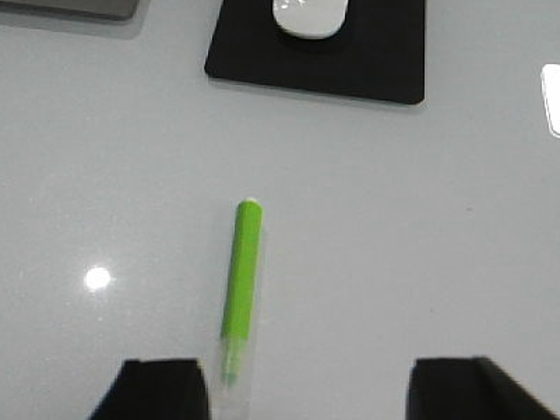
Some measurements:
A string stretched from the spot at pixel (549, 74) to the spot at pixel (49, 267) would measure 392 millimetres.
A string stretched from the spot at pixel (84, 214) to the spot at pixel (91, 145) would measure 56 millimetres.
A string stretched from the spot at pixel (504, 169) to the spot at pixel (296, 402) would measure 223 millimetres.
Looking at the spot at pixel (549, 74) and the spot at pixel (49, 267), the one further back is the spot at pixel (549, 74).
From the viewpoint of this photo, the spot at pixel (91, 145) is 462 millimetres away.
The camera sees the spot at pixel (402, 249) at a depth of 428 millimetres.
